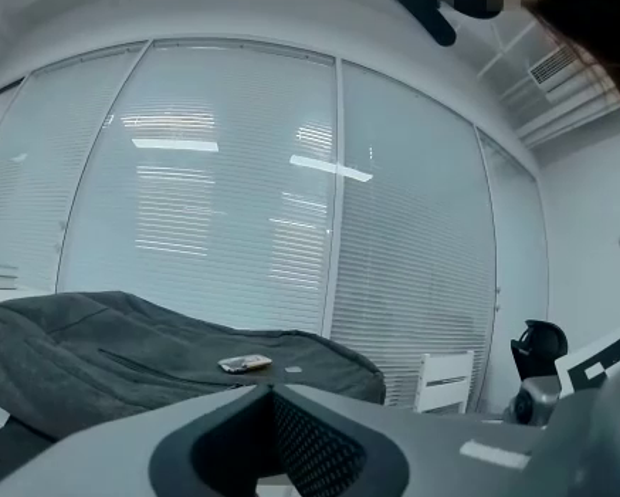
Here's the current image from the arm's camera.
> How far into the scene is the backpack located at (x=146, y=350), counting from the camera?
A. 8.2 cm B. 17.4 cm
B.
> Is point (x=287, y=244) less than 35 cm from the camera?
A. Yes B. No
B.
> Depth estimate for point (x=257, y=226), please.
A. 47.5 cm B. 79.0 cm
B.
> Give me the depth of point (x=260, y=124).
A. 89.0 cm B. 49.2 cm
A.
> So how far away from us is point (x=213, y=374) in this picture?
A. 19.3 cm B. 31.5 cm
A.
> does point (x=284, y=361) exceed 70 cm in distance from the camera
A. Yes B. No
B.
